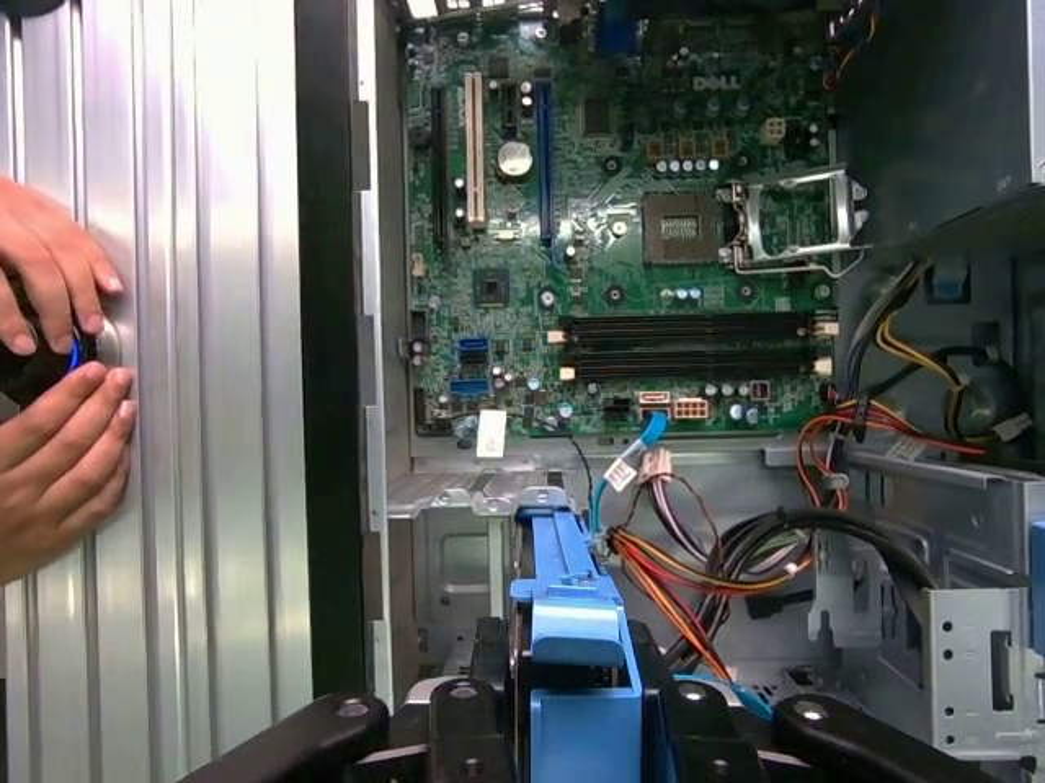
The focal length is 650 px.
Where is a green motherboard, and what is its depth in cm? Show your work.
Pixel: (578, 300)
Endpoints: (618, 54), (622, 431)
Apparent span = √((622 − 618)² + (431 − 54)²) = 377 px
Real span ≈ 21.9 cm
Distance = focal length × real span ÷ apparent span = 650 × 21.9 ÷ 377 = 37.8 cm
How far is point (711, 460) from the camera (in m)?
0.380
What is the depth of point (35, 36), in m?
0.405
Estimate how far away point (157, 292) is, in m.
0.402
